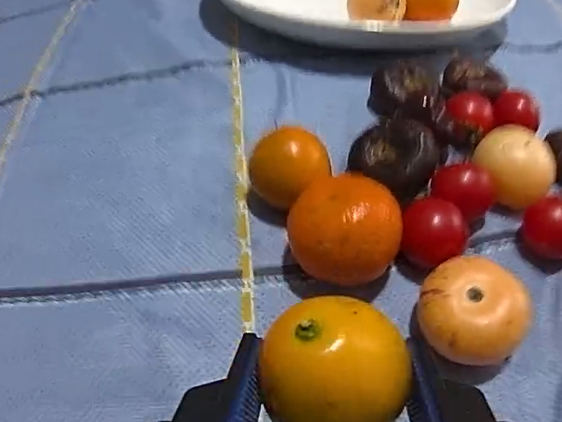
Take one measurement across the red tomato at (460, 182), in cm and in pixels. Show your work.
Physical size: about 3.0 cm
Endpoints: (439, 168), (491, 205)
Apparent size = sqrt((491 - 439)^2 + (205 - 168)^2) = 64 px
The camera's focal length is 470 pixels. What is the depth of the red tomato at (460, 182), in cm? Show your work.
Distance = focal length * physical size / apparent size = 470 * 3.0 / 64 = 22.0 cm
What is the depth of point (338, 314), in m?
0.110
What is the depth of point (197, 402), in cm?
8.7
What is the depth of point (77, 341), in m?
0.174
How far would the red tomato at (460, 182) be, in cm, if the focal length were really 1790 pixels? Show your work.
Distance = focal length * physical size / apparent size = 1790 * 3.0 / 64 = 83.9 cm
